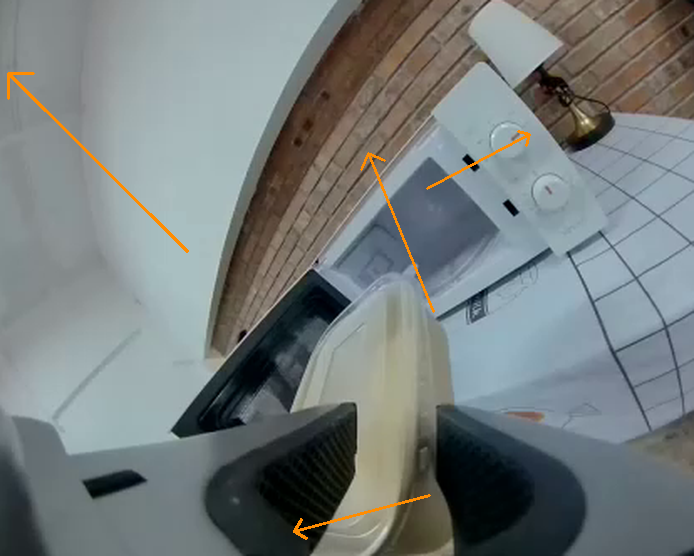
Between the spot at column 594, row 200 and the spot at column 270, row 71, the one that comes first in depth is the spot at column 594, row 200.
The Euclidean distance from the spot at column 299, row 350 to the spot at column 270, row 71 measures 30 in.
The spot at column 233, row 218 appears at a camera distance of 42 in.
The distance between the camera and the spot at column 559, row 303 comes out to 9 in.
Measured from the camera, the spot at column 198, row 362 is 100 in away.
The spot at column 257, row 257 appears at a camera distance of 52 in.
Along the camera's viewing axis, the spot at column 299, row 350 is 17 in out.
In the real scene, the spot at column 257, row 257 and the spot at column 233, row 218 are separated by 12 in, point to point.
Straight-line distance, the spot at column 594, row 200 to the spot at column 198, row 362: 125 in.
